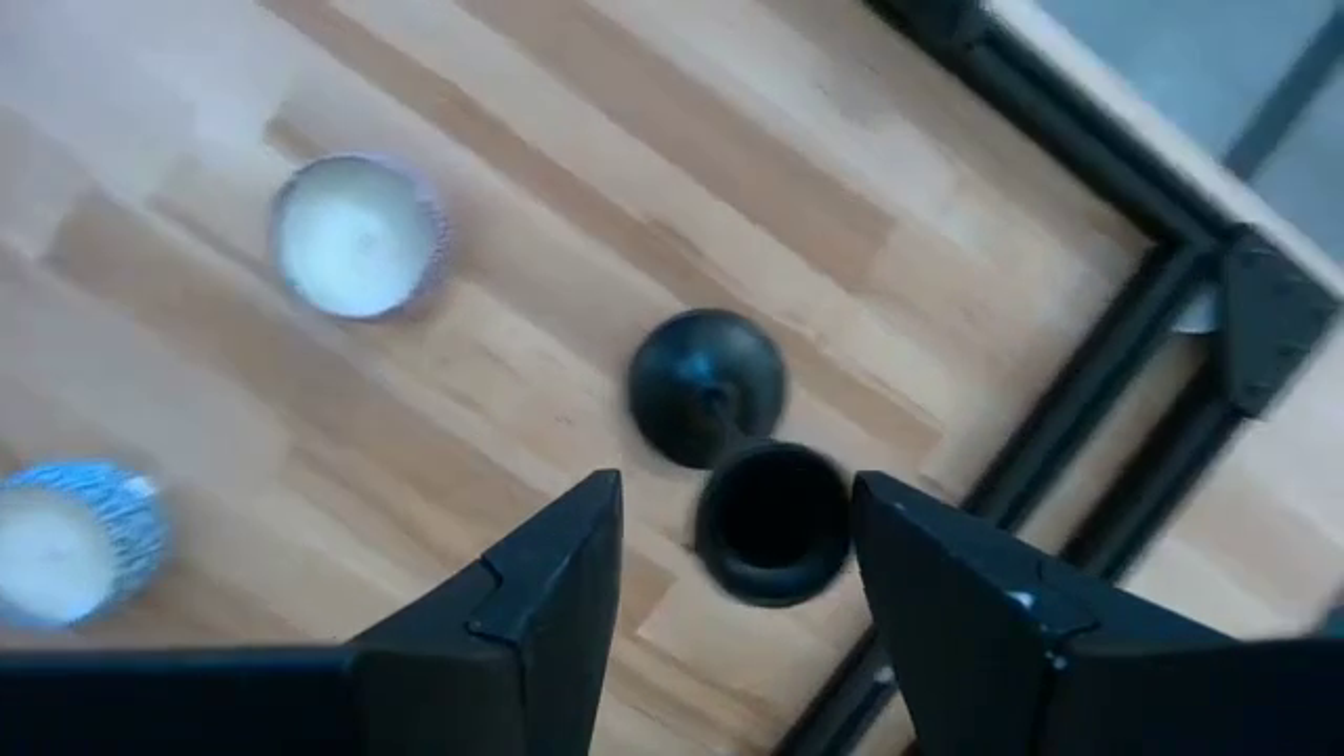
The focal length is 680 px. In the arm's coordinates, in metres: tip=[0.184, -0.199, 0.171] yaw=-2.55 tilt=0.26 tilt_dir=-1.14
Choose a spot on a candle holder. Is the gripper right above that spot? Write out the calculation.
Candle holder: at (706, 379)
Spot straight below the gripper: (736, 463)
Offset right in the picture ~ 0.005 m (measured parallel to the ground, though from here the point appears left of the landing spot)
Offset up in the picture ~ -0.001 m
Picture right, in the arm's axes = (cos(yaw), sin(yaw)) = (cos(-2.55), sin(-2.55)) = (-0.830, -0.558)
Picture up, in the arm's axes = (-sin(yaw), cos(yaw)) = (0.558, -0.830)
Move = offset right * picture right + offset up * picture up = 0.005 * (-0.830, -0.558) + (-0.001) * (0.558, -0.830) = (-0.005, -0.002) m
Goal = tip + move = (0.184, -0.199) + (-0.005, -0.002) = (0.179, -0.201) m
Length of the move = sqrt((-0.005)**2 + (-0.002)**2) = 0.005 m
Lined up (within 0.02 m)? 0.005 < 0.02, so yes
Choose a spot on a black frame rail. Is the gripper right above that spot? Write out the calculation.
Black frame rail: at (1210, 253)
Spot straight below the gripper: (736, 463)
Offset right in the picture ~ 0.222 m
Offset up in the picture ~ 0.054 m
Picture right, in the arm's axes = (cos(yaw), sin(yaw)) = (cos(-2.55), sin(-2.55)) = (-0.830, -0.558)
Picture up, in the arm's axes = (-sin(yaw), cos(yaw)) = (0.558, -0.830)
Move = offset right * picture right + offset up * picture up = 0.222 * (-0.830, -0.558) + 0.054 * (0.558, -0.830) = (-0.154, -0.169) m
Goal = tip + move = (0.184, -0.199) + (-0.154, -0.169) = (0.030, -0.368) m
Length of the move = sqrt((-0.154)**2 + (-0.169)**2) = 0.229 m
Lined up (within 0.02 m)? 0.229 >= 0.02, so no
